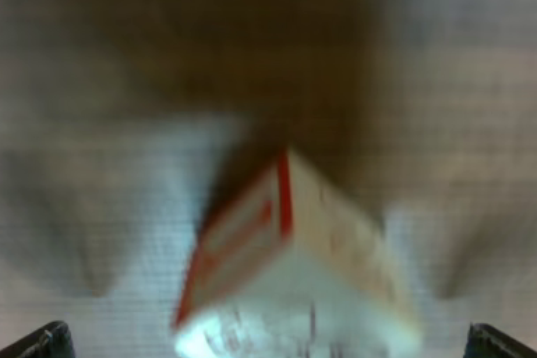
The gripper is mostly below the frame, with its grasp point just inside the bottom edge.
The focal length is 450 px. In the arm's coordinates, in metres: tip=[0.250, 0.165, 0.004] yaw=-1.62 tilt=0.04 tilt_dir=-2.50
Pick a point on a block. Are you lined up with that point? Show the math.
Block: at (296, 325)
Going straight down, the gripper lands at: (265, 347)
Gap right in the picture ≈ 0.004 m
Gap up in the picture ≈ 0.023 m
Picture right, in the arm's axes = (cos(yaw), sin(yaw)) = (cos(-1.62), sin(-1.62)) = (-0.049, -0.999)
Picture up, in the arm's axes = (-sin(yaw), cos(yaw)) = (0.999, -0.049)
Move = gap right × picture right + gap up × picture up = 0.004 × (-0.049, -0.999) + 0.023 × (0.999, -0.049) = (0.023, -0.005) m
Target = tip + move = (0.250, 0.165) + (0.023, -0.005) = (0.273, 0.160) m
Distance to move = √(0.023² + (-0.005)²) = 0.024 m
Lined up (within 0.02 m)? 0.024 ≥ 0.02, so no
